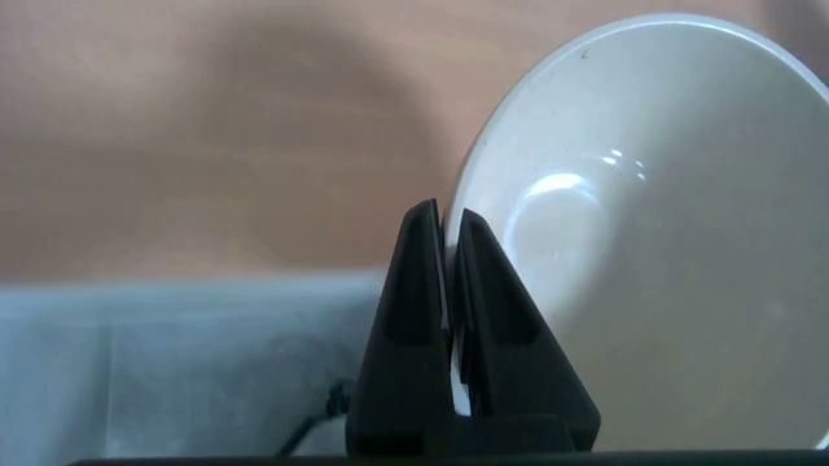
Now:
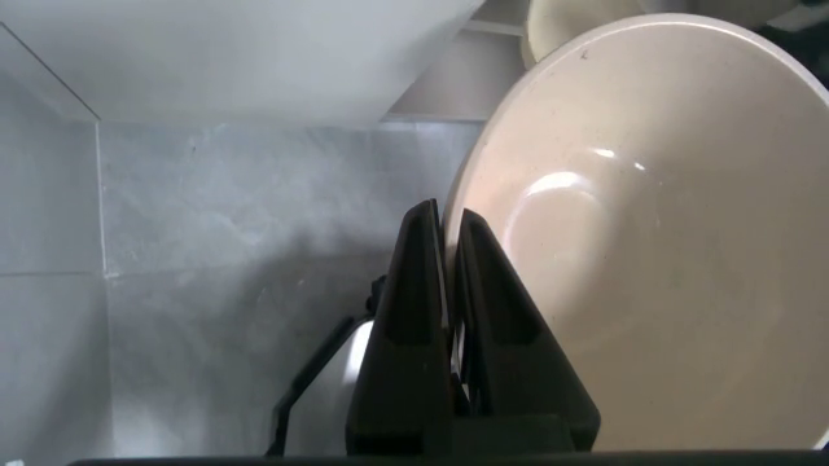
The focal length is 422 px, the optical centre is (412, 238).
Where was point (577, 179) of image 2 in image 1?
moved
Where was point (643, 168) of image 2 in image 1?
moved
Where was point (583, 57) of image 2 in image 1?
on the gripper
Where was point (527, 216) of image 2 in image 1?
moved
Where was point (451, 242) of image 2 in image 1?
on the gripper
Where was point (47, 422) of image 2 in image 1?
out of view
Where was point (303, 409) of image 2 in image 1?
out of view
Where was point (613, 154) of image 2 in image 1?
moved
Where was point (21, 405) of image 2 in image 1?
out of view
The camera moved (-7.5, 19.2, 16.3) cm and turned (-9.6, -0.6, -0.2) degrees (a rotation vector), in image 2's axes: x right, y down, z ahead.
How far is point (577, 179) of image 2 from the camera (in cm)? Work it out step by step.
Match in image 1: it moved, so can't triangulate
Depth by eye ≈ 16.0 cm
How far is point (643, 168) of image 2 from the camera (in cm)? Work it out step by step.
Match in image 1: it moved, so can't triangulate
Depth by eye ≈ 16.0 cm
